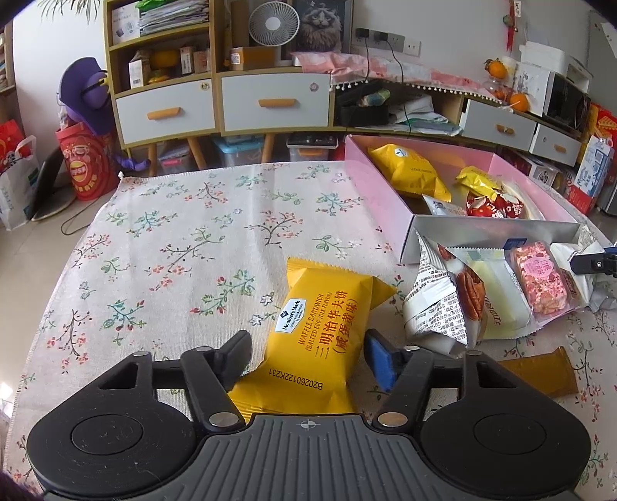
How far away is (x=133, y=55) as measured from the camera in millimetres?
678

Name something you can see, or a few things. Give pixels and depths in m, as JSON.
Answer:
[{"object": "yellow waffle pack", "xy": [319, 335], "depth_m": 0.126}]

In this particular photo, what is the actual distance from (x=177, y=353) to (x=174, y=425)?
0.408 ft

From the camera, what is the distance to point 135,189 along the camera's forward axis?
0.326 metres

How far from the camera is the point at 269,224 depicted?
267mm

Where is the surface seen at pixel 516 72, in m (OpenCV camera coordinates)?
(1.074, -1.006, 0.935)

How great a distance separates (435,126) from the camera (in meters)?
0.951

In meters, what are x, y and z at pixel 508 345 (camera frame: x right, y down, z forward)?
(0.144, 0.058, 0.167)

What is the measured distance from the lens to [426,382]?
75 millimetres

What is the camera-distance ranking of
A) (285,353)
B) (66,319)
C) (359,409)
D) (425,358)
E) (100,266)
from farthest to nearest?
(100,266), (66,319), (359,409), (285,353), (425,358)

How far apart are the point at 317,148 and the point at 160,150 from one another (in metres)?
0.607

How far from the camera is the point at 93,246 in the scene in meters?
0.238

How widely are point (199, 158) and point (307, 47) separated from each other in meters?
0.629

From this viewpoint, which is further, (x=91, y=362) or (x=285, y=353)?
(x=91, y=362)

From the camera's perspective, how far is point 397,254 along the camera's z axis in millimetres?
227

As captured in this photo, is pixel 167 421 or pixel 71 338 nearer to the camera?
pixel 167 421

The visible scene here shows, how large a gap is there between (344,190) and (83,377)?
1.021ft

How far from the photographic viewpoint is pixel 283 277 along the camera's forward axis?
21.8cm
